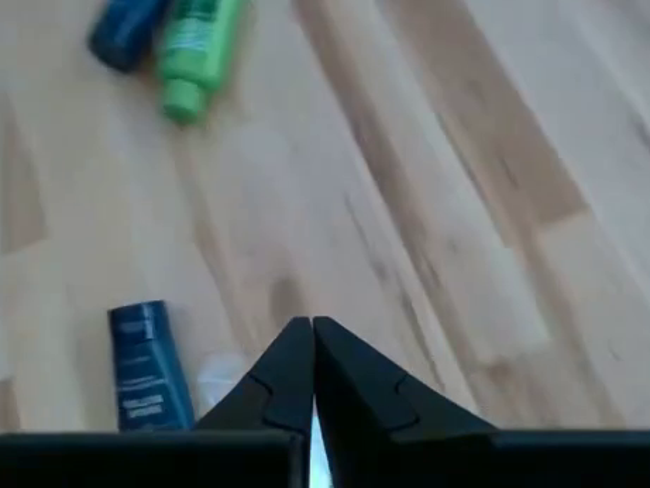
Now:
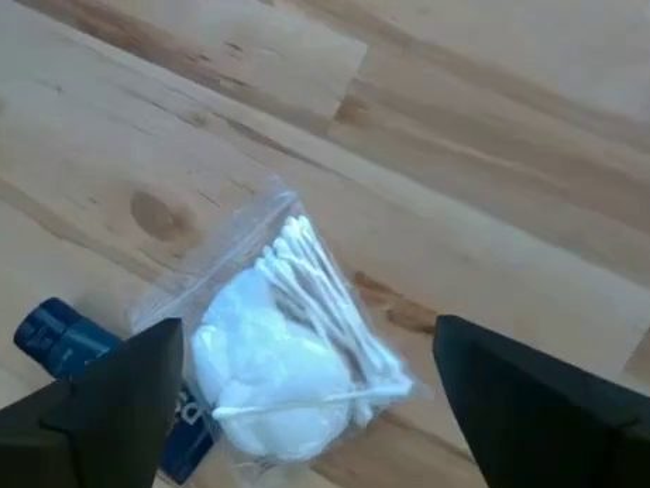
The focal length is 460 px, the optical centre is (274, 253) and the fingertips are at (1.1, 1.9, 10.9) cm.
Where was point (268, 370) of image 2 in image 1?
out of view
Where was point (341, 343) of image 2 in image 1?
out of view
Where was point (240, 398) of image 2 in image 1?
out of view
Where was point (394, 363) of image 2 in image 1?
out of view
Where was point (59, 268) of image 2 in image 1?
[179, 279]
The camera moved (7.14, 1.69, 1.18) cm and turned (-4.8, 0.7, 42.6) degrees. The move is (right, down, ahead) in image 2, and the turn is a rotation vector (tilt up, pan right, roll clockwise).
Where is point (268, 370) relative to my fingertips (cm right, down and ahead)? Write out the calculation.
Match in image 1: out of view, so can't triangulate
Depth by eye ≈ 17.6 cm
Right of the camera = (x − centre x) × depth / focal length = (268 − 274) × 17.6 / 460 = -0.2 cm
Down from the camera = (y − centre y) × depth / focal length = (370 − 253) × 17.6 / 460 = 4.5 cm
From the fingertips = (right, down, depth) − fingertips = (-0.2, 4.5, 17.6) − (1.1, 1.9, 10.9) = (-1.3, 2.6, 6.7) cm
Is that point where the fingertips would close? no
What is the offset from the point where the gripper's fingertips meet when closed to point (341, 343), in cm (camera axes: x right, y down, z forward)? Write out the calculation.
Match in image 1: out of view, so can't triangulate
Depth by eye ≈ 17.7 cm
Right of the camera = (x − centre x) × depth / focal length = (341 − 274) × 17.7 / 460 = 2.6 cm
Down from the camera = (y − centre y) × depth / focal length = (343 − 253) × 17.7 / 460 = 3.5 cm
From the fingertips = (right, down, depth) − fingertips = (2.6, 3.5, 17.7) − (1.1, 1.9, 10.9) = (1.5, 1.6, 6.8) cm
Is that point where the fingertips would close? no
